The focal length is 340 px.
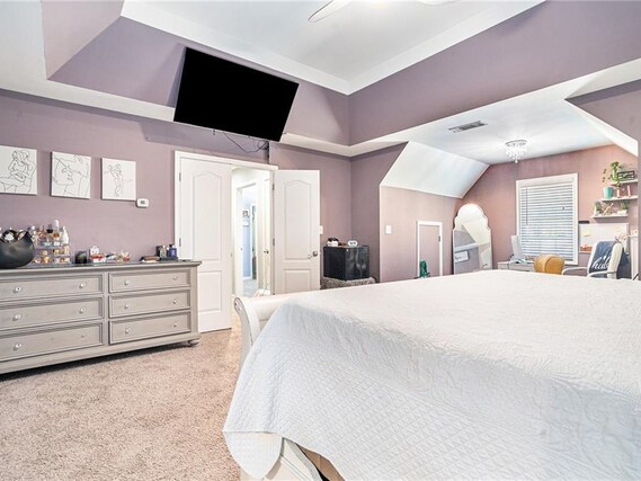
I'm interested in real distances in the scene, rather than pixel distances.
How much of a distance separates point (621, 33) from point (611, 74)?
0.31m

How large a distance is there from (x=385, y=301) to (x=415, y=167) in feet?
13.4

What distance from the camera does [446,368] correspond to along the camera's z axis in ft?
2.97

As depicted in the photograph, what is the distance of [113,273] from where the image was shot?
306cm

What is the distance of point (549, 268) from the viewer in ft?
14.0

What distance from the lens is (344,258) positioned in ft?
15.8

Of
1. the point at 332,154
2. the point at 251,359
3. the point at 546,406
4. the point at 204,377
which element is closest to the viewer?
the point at 546,406

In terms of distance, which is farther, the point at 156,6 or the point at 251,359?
the point at 156,6

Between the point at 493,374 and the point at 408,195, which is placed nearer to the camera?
the point at 493,374

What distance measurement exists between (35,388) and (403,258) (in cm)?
463

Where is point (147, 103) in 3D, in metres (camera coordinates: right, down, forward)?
(-1.71, -1.36, 3.31)

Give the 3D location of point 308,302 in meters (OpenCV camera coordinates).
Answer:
(-0.06, 0.28, 1.52)

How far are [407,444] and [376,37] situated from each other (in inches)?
155

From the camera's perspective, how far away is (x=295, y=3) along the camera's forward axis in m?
3.10

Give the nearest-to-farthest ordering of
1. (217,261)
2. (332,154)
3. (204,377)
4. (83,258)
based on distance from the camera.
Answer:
(204,377), (83,258), (217,261), (332,154)

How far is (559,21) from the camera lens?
282cm

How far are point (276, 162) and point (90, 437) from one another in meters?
3.68

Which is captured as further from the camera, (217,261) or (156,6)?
(217,261)

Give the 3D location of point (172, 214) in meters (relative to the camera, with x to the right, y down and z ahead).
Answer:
(-1.72, -0.30, 3.90)

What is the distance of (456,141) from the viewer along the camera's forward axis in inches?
183

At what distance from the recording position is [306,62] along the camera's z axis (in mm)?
4182

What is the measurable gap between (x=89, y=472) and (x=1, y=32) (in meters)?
2.76

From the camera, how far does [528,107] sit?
11.3ft
